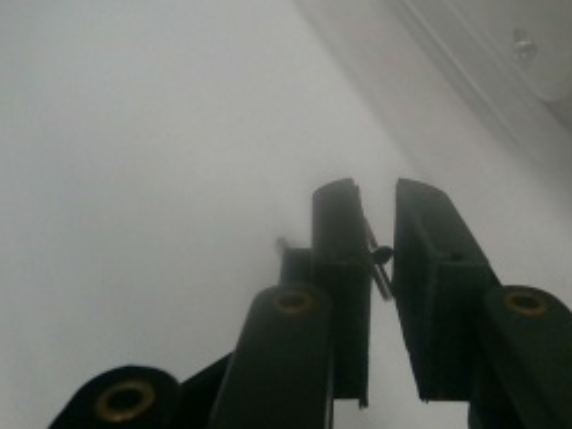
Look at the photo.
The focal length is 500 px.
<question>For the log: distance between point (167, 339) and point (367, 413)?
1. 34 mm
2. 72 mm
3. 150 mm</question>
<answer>2</answer>
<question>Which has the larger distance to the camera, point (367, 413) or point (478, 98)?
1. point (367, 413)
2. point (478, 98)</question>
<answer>2</answer>
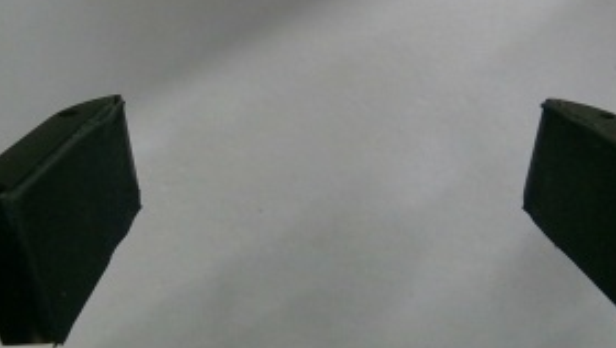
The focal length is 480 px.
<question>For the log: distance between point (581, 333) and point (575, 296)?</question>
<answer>9 mm.</answer>
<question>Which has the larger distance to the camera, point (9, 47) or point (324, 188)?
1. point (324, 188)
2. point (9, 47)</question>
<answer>2</answer>
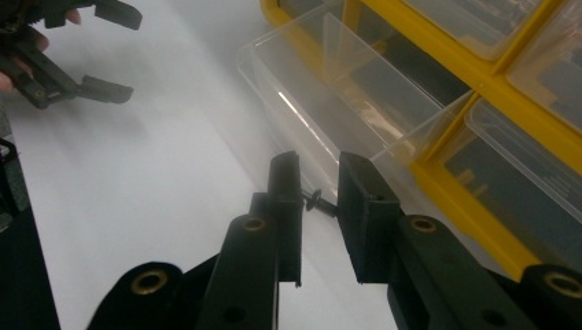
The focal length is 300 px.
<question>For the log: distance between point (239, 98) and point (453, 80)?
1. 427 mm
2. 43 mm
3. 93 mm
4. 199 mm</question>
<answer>4</answer>
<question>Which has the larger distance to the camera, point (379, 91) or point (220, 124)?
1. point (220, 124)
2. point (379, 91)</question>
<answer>1</answer>
